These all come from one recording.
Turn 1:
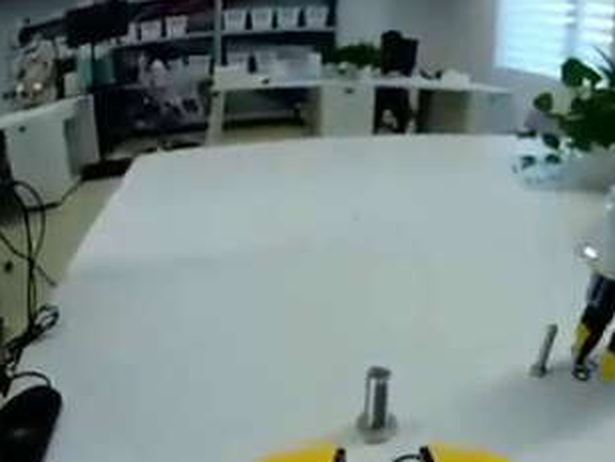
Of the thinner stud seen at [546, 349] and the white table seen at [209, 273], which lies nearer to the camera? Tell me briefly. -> The thinner stud, it seems.
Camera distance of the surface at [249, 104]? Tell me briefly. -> Maybe 521.1cm.
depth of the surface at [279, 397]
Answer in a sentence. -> That's 36.9cm.
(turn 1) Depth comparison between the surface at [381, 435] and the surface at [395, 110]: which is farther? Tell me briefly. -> The surface at [395, 110], by depth.
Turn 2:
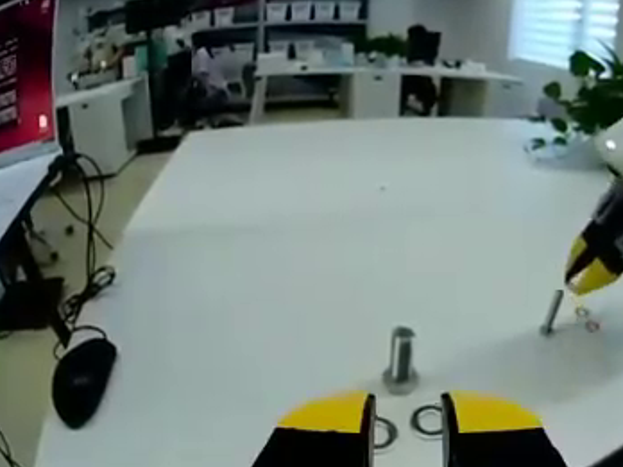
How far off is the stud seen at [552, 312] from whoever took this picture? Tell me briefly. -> Looks like 35.1cm.
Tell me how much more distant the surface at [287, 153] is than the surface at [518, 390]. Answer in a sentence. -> Depth difference is 65.8cm.
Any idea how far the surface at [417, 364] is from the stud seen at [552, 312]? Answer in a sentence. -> I'd say 16.4cm.
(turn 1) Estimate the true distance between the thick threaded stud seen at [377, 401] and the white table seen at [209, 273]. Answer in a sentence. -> It comes to 33.9cm.
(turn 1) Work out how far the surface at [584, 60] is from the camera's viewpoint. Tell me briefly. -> Approximately 269.9cm.
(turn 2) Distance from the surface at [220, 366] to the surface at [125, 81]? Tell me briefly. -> Straight line: 417.1cm.
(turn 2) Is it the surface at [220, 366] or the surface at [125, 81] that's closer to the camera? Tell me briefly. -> The surface at [220, 366], I think.
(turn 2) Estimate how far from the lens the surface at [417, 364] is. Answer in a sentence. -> It's 35.2cm away.
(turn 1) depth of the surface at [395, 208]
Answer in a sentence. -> That's 76.8cm.
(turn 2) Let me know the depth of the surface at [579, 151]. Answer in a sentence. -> I'd estimate 87.9cm.
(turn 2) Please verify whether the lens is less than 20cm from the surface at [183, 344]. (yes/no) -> No.
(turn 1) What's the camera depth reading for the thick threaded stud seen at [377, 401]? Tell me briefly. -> Roughly 30.5cm from the viewpoint.
